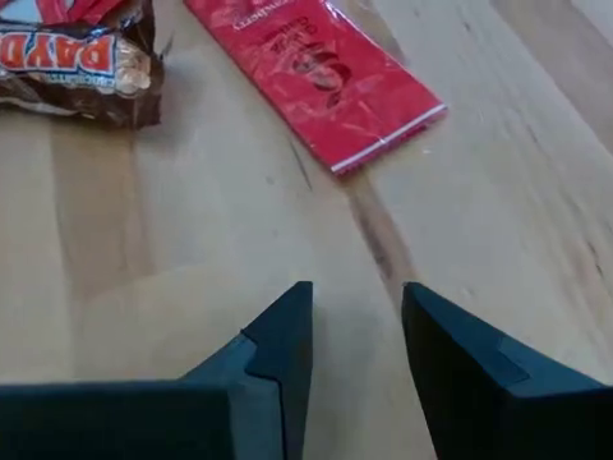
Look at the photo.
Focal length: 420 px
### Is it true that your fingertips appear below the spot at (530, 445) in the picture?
no

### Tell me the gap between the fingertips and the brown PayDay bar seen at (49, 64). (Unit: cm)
12.3 cm

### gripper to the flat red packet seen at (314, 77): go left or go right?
left

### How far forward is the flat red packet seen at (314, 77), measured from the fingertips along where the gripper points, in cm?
6.2 cm

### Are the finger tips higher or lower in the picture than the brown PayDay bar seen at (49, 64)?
lower

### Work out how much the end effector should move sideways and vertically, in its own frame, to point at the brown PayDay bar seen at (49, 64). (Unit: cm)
left 9.9 cm, up 5.9 cm

